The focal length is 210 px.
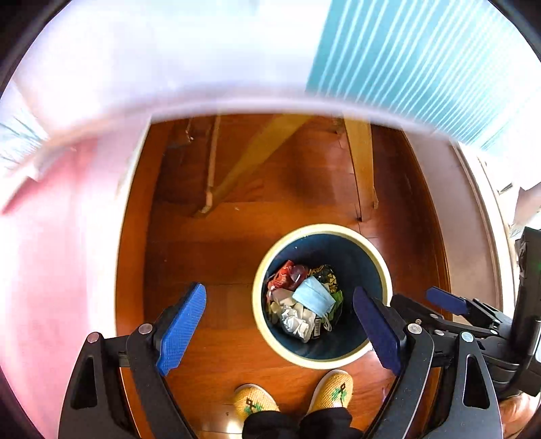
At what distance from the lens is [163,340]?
0.205ft

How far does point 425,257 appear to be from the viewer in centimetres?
63.4

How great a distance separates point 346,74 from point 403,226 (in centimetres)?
72.6

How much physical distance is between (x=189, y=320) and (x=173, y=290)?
511 mm

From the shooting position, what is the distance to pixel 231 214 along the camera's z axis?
596mm

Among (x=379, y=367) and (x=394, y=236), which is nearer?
(x=379, y=367)

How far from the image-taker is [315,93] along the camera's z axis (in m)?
0.086

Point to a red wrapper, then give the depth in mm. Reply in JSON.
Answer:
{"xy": [284, 274], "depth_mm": 463}

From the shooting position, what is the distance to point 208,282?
1.761ft

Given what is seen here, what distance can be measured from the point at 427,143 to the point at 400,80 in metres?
0.775

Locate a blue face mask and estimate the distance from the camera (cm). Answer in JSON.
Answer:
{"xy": [312, 297], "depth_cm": 44.8}

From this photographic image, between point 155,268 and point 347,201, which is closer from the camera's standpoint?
point 155,268

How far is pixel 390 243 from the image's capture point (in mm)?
632

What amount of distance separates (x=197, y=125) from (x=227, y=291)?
1.987 ft

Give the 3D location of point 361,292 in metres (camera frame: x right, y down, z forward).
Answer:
(0.045, 0.033, 0.103)

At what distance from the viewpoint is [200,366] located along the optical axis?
0.468m

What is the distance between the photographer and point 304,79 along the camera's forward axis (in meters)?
0.077

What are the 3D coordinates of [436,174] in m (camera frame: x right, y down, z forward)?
(0.573, -0.207, 0.572)

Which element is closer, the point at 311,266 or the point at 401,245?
the point at 311,266
